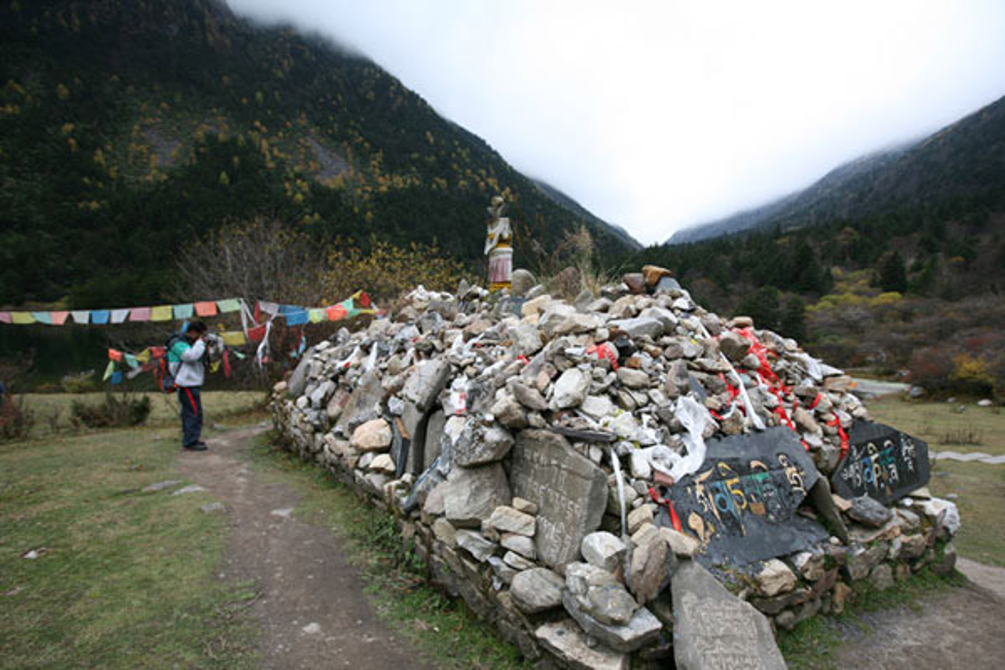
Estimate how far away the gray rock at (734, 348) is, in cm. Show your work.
Endpoints: (719, 346), (750, 346)
Real span: about 27.9 cm
Span in the image = 750 - 719 = 31 px
Focal length: about 450 px
Distance = focal length * real span / span in the image = 450 * 27.9 / 31 = 405.0 cm
